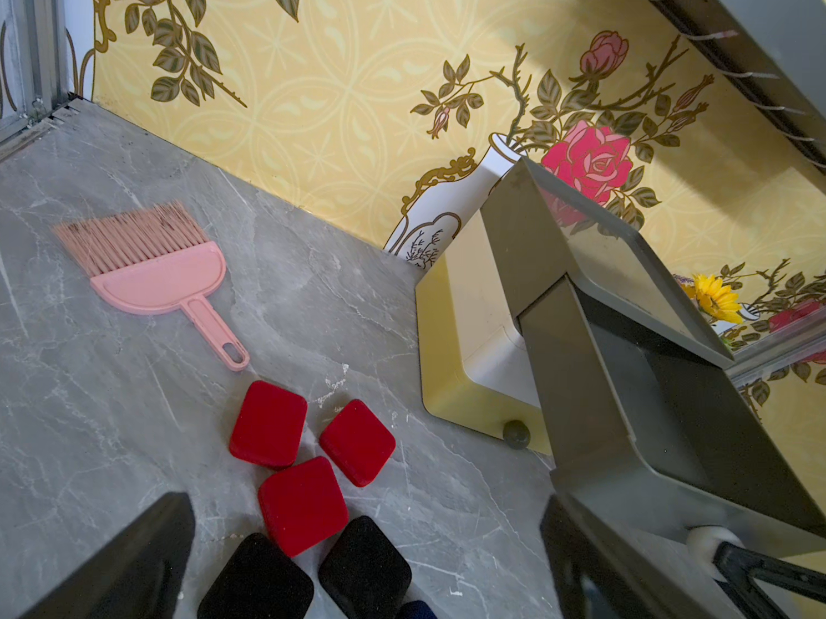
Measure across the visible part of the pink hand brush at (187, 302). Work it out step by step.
Actual size ≈ 19.0 cm
Opposite edges: (110, 216), (245, 366)
Apparent size = √((245 − 110)² + (366 − 216)²) = 202 px
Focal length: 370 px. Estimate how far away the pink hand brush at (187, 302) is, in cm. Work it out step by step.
Distance = focal length × actual size ÷ apparent size = 370 × 19.0 ÷ 202 = 34.8 cm
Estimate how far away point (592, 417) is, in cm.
23.2
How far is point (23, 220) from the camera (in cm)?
32.5
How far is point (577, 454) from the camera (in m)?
0.233
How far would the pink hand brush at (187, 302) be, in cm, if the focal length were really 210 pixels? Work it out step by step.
Distance = focal length × actual size ÷ apparent size = 210 × 19.0 ÷ 202 = 19.8 cm
